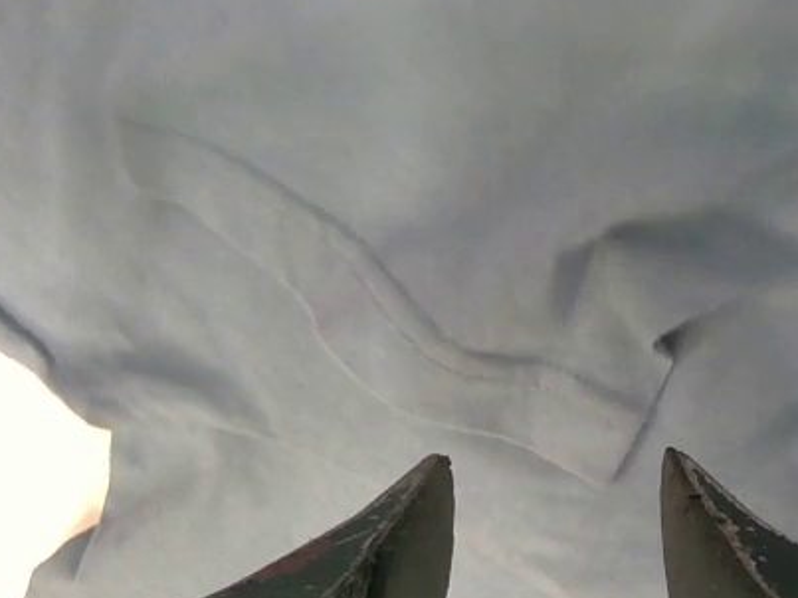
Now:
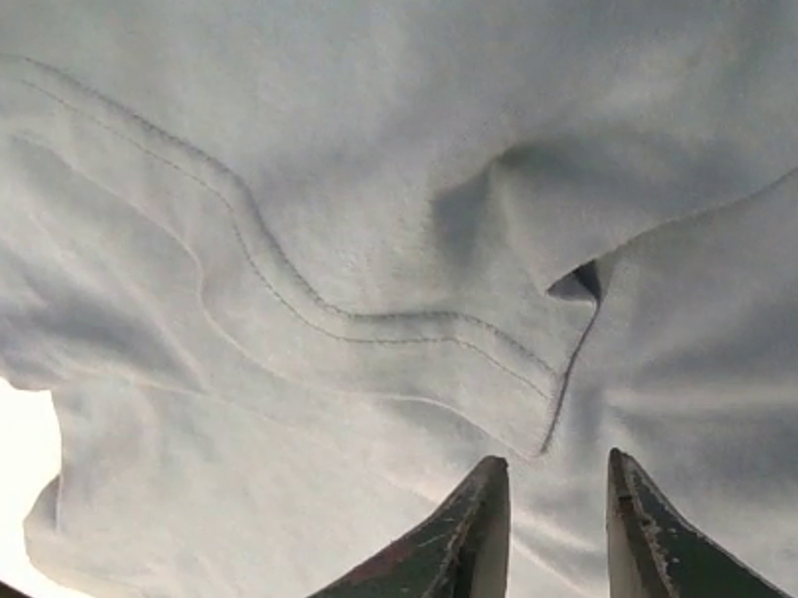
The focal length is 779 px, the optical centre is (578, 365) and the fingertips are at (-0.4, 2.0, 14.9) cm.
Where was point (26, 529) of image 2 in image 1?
[35, 577]
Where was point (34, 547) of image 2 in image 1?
[35, 597]
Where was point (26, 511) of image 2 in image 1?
[43, 560]
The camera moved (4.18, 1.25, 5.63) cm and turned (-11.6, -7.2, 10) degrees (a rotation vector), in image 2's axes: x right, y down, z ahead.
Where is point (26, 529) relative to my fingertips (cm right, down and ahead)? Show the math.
In image 1: (35, 577)
Lens distortion: small
Without the rotation = (35, 577) rotated by (11.6, 7.2, -10) degrees = (214, 478)
Parallax in x = 214 - 26 = 188 px
Pixels from centre = 214 - 578 = -364 px
Depth = (focal length * move right - pixels from centre * move ahead) / parallax = (779 * 4.18 - (-364) * 5.63) / 188 = (3256.22 - (-2049.32)) / 188 = 5305.54 / 188 = 28.2 cm
Right of the camera ~ -20.3 cm
Down from the camera ~ 6.1 cm
From the fingertips = (right, down, depth) - fingertips = (-20.3, 6.1, 28.2) - (-0.4, 2.0, 14.9) = (-19.9, 4.1, 13.3) cm
Between the fingers? no
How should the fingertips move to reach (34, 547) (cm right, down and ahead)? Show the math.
In image 1: (35, 597)
Lens distortion: small
Without the rotation = (35, 597) rotated by (11.6, 7.2, -10) degrees = (219, 495)
Parallax in x = 219 - 34 = 185 px
Pixels from centre = 219 - 578 = -359 px
Depth = (focal length * move right - pixels from centre * move ahead) / parallax = (779 * 4.18 - (-359) * 5.63) / 185 = (3256.22 - (-2021.17)) / 185 = 5277.39 / 185 = 28.5 cm
Right of the camera ~ -20.2 cm
Down from the camera ~ 6.8 cm
From the fingertips = (right, down, depth) - fingertips = (-20.2, 6.8, 28.5) - (-0.4, 2.0, 14.9) = (-19.8, 4.8, 13.6) cm
Between the fingers? no
